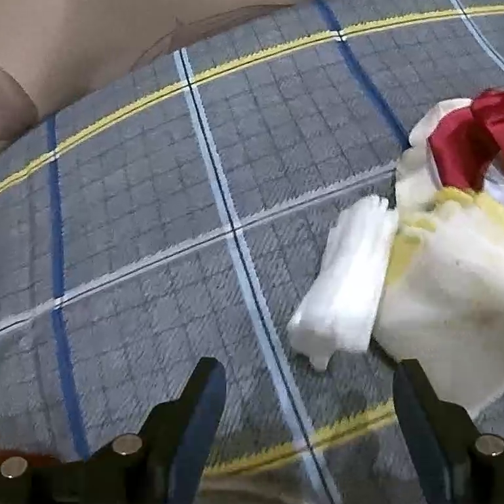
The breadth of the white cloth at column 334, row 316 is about 24 mm.
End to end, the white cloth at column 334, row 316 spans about 69 mm.
